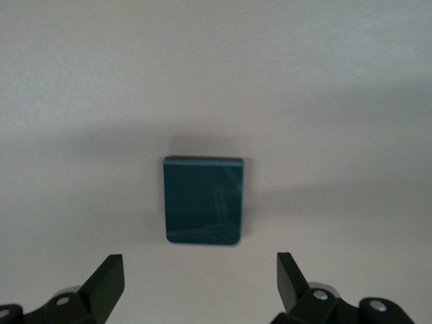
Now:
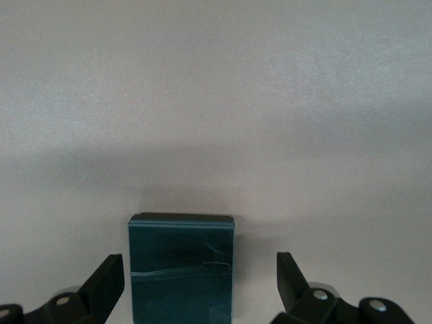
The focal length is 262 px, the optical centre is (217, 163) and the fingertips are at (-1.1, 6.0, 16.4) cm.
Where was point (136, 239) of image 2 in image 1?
[169, 173]
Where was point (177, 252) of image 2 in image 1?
[199, 183]
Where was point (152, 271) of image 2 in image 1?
[181, 198]
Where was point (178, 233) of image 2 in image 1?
[201, 169]
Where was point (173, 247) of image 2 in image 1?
[196, 179]
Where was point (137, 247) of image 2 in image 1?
[169, 180]
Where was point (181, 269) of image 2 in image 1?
[203, 196]
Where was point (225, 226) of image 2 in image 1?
[236, 163]
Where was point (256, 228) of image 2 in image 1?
[260, 167]
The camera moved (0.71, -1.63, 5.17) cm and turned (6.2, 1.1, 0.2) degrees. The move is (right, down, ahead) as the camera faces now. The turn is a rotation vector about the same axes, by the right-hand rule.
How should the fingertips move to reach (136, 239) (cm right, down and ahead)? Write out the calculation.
Match in image 1: (169, 173)
Lens distortion: small
With the camera's turn undone = (169, 173) rotated by (-6.2, -1.1, -0.2) degrees = (163, 202)
Disparity in y = 202 - 239 = -37 px
Pixels from centre = 202 - 163 = 39 px
Depth = (focal length · move down - pixels from centre · move ahead) / disparity = (262 · (-1.63) - 39 · 5.17) / (-37) = (-427.06 - 201.63) / (-37) = -628.69 / (-37) = 17.0 cm
Right of the camera = (x - centre x) · depth / focal length = (136 - 217) · 17.0 / 262 = -5.3 cm
Down from the camera = (y - centre y) · depth / focal length = (239 - 163) · 17.0 / 262 = 4.9 cm
Offset = (right, down, depth) - fingertips = (-5.3, 4.9, 17.0) - (-1.1, 6.0, 16.4) = (-4.2, -1.1, 0.6) cm
Between the fingers? maybe
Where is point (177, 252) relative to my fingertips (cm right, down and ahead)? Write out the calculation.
Match in image 1: (199, 183)
Lens distortion: small
With the camera's turn undone = (199, 183) rotated by (-6.2, -1.1, -0.2) degrees = (194, 212)
Disparity in y = 212 - 252 = -40 px
Pixels from centre = 212 - 163 = 49 px
Depth = (focal length · move down - pixels from centre · move ahead) / disparity = (262 · (-1.63) - 49 · 5.17) / (-40) = (-427.06 - 253.33) / (-40) = -680.39 / (-40) = 17.0 cm
Right of the camera = (x - centre x) · depth / focal length = (177 - 217) · 17.0 / 262 = -2.6 cm
Down from the camera = (y - centre y) · depth / focal length = (252 - 163) · 17.0 / 262 = 5.8 cm
Offset = (right, down, depth) - fingertips = (-2.6, 5.8, 17.0) - (-1.1, 6.0, 16.4) = (-1.5, -0.2, 0.6) cm
Between the fingers? maybe
